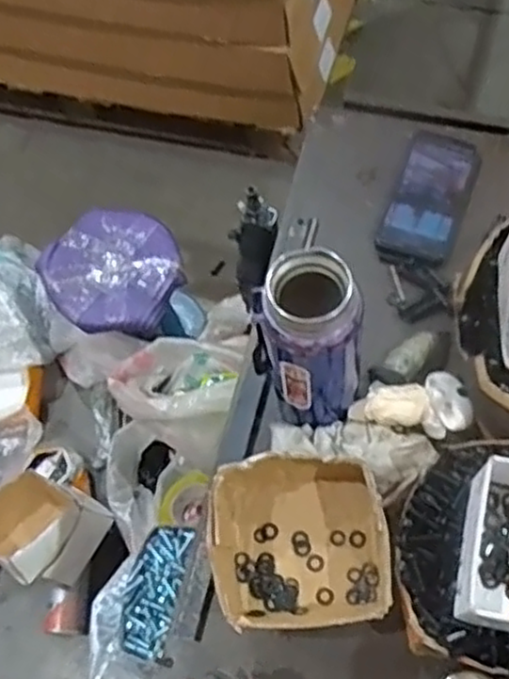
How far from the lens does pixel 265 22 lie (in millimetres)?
1314

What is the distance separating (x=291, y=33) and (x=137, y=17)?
300mm

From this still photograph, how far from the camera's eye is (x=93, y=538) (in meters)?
1.227

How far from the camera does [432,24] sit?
70.78 inches

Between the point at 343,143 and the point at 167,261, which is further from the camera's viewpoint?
the point at 167,261

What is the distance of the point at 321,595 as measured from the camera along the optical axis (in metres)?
0.625

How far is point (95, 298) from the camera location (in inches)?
48.53

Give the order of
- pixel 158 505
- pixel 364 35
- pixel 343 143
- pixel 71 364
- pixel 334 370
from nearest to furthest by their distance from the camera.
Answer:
pixel 334 370, pixel 343 143, pixel 158 505, pixel 71 364, pixel 364 35

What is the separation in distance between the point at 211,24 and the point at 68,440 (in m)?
0.801

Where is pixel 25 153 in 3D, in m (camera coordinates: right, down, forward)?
(-0.526, -0.427, 1.810)

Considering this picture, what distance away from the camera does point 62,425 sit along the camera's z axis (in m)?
1.417

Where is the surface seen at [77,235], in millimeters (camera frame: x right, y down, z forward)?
(-291, -168, 1272)

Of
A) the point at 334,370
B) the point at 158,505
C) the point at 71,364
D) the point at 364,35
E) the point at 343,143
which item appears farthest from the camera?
the point at 364,35

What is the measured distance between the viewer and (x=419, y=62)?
1.765m

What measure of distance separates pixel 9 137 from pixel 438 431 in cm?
144.6

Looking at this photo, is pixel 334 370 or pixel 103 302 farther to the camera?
pixel 103 302

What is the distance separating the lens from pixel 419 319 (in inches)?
29.01

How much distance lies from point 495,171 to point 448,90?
3.311ft

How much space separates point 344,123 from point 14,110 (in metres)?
1.116

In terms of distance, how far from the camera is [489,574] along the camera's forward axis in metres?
0.531

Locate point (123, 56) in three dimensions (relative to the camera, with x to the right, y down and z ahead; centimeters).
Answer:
(-25.3, -55.3, 153.5)

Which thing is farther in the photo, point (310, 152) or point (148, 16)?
point (148, 16)

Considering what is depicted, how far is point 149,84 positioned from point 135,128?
6.15 inches
